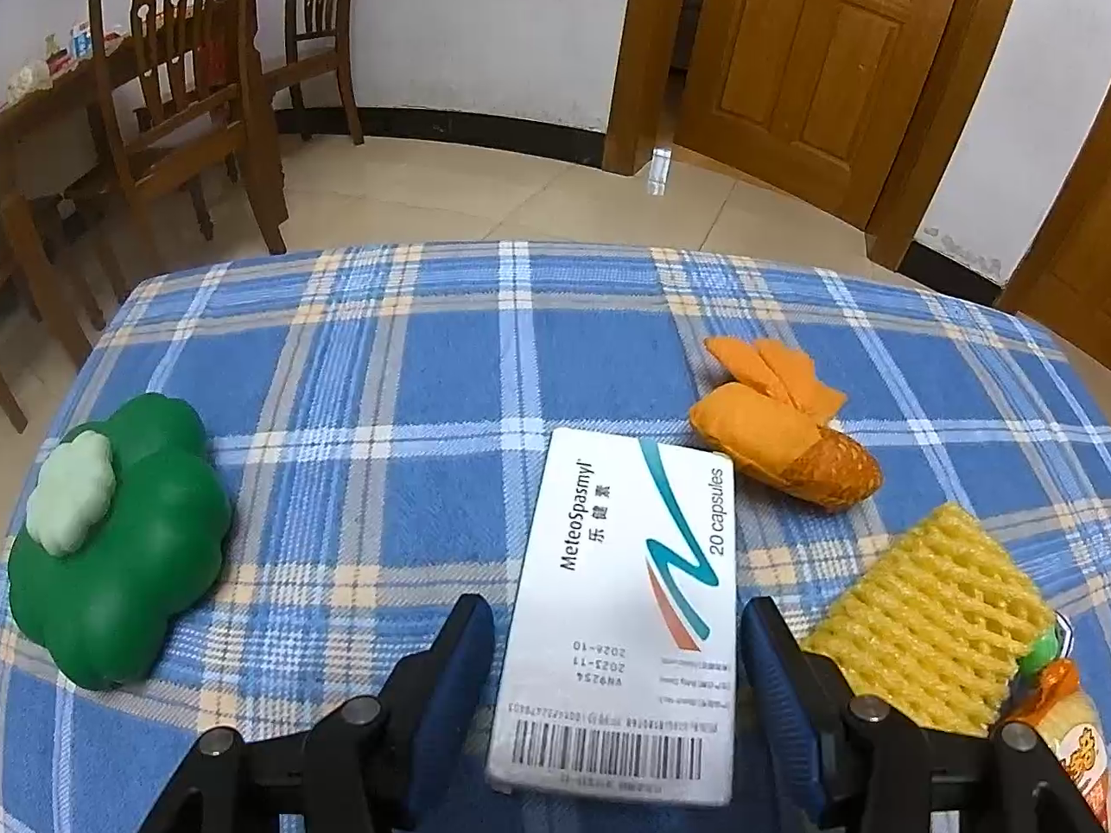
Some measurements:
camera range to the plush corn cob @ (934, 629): 116mm
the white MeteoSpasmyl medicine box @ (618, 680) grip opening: 48mm
